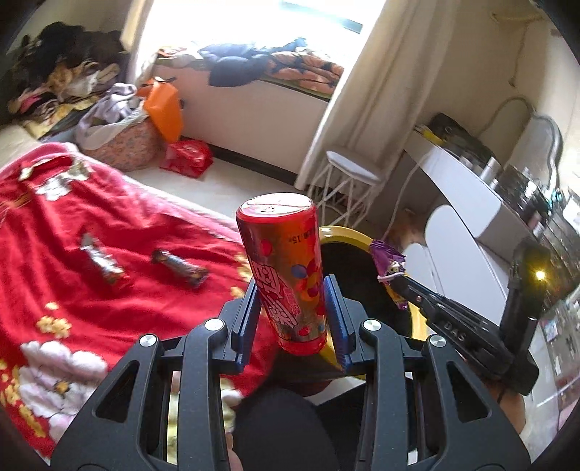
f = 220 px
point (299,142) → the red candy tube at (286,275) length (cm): 144.8
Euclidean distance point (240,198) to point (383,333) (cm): 131.3
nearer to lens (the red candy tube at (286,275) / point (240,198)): red candy tube at (286,275)
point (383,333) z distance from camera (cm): 7.1
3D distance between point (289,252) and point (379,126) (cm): 134.2
